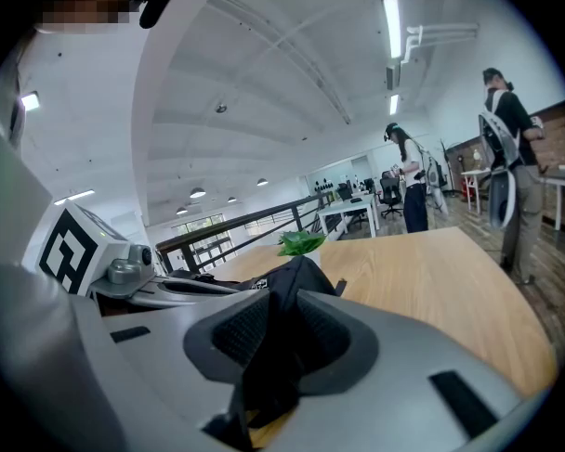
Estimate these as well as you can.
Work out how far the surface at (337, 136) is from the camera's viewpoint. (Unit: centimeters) 500.5
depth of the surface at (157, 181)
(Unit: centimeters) 388.3
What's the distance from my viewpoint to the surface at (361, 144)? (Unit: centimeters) 453.2
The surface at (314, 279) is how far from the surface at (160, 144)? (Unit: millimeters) 4854
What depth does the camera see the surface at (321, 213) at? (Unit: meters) 2.171
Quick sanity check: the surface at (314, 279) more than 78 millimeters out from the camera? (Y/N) Y
